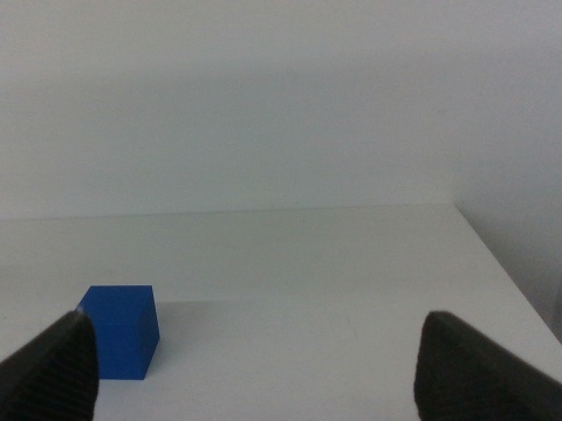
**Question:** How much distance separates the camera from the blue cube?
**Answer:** 0.373 m

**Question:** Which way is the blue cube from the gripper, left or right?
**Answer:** left

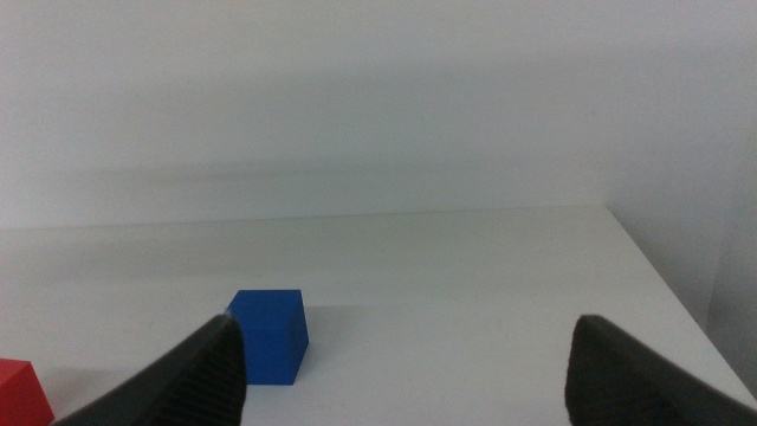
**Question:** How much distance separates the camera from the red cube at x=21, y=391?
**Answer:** 0.344 m

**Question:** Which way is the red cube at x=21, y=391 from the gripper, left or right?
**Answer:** left

